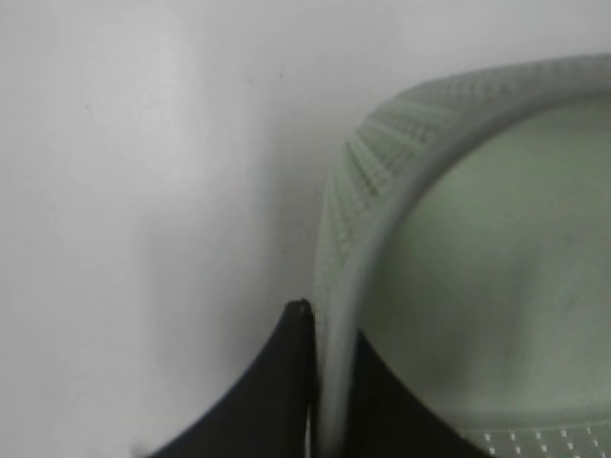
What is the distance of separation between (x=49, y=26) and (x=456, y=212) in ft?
0.532

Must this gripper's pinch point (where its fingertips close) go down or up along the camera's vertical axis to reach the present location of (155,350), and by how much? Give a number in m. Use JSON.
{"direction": "down", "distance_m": 0.029}

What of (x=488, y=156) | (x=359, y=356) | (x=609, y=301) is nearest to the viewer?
(x=359, y=356)

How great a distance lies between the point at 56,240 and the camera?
191 millimetres

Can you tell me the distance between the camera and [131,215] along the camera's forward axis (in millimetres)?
193

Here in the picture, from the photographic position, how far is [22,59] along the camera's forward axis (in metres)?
0.174

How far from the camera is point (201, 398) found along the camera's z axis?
0.217 m

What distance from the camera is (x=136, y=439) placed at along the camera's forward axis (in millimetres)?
217

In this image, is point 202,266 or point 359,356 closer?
point 359,356

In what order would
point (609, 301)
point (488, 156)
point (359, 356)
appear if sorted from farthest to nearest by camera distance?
point (609, 301), point (488, 156), point (359, 356)

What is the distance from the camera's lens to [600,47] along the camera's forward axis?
0.203 m

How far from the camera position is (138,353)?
0.207 metres

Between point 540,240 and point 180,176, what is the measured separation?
0.462 ft

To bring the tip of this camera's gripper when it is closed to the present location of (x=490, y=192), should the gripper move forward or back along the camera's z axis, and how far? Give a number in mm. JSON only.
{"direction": "forward", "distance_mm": 46}

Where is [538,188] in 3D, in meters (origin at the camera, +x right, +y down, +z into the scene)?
(0.083, -0.009, 0.168)

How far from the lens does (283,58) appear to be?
18.7cm

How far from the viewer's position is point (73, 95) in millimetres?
180

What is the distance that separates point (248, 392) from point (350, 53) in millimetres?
149

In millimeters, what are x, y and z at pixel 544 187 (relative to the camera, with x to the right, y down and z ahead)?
(85, -9, 168)

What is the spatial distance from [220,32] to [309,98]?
4.3cm

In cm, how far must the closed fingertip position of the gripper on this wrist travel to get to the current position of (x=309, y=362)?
2.3

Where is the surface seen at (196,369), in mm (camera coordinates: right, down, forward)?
(-49, 71, 213)

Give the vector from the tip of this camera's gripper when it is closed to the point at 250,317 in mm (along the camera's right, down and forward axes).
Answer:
(-27, 15, 91)

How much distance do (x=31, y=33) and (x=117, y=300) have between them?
10.8cm

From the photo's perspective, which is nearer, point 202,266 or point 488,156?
point 488,156

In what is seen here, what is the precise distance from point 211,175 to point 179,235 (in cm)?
2.9
